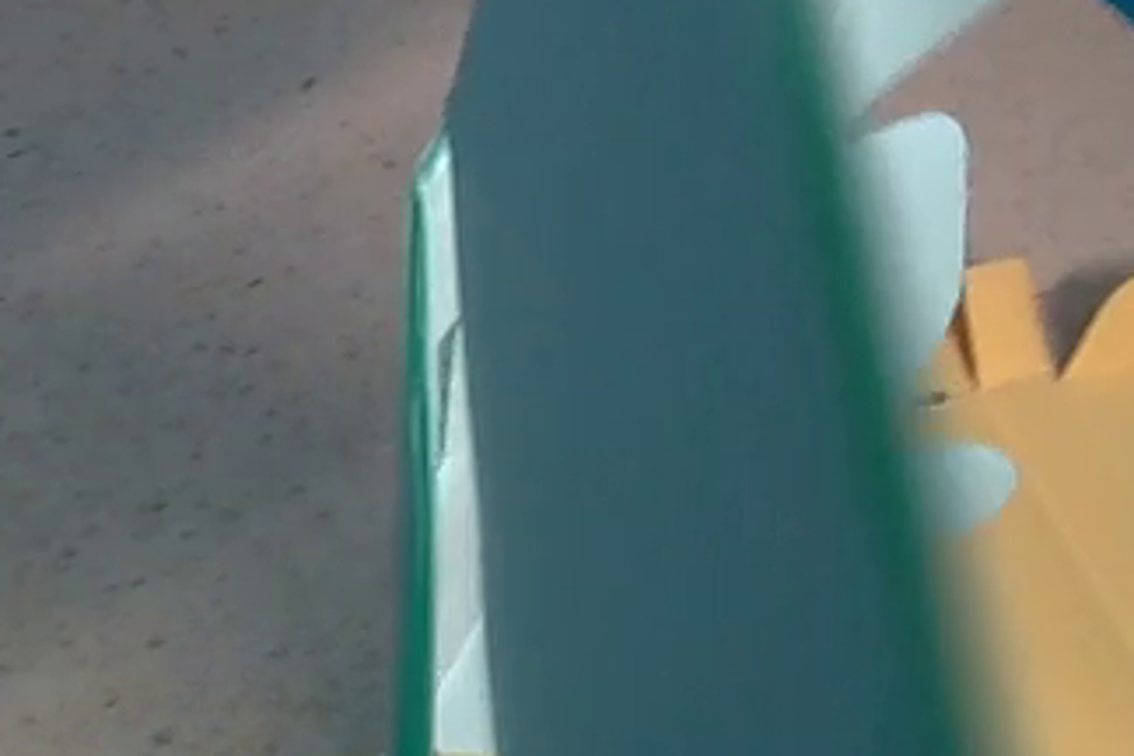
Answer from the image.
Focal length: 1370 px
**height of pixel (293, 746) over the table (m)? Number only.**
0.000

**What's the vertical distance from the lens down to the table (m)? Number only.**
0.359

